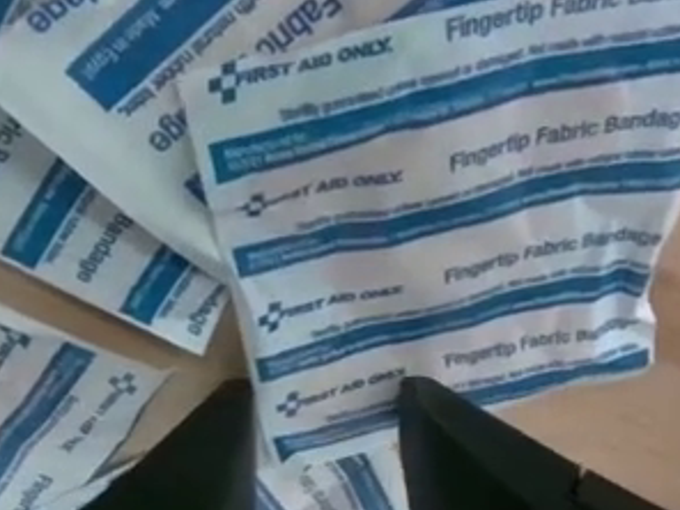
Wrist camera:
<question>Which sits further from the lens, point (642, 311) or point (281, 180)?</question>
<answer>Looking at point (281, 180) and point (642, 311), the one further back is point (642, 311).</answer>
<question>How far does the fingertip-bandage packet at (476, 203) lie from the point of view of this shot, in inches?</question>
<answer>The camera's distance to the fingertip-bandage packet at (476, 203) comes out to 3.6 inches.</answer>
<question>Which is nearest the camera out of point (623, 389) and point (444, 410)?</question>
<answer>When point (623, 389) and point (444, 410) are compared by distance to the camera, the closer is point (444, 410).</answer>
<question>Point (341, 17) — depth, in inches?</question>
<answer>Point (341, 17) lies at roughly 3.1 inches from the camera.</answer>
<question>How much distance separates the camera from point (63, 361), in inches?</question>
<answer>Seen from the camera, point (63, 361) lies at a depth of 3.8 inches.</answer>
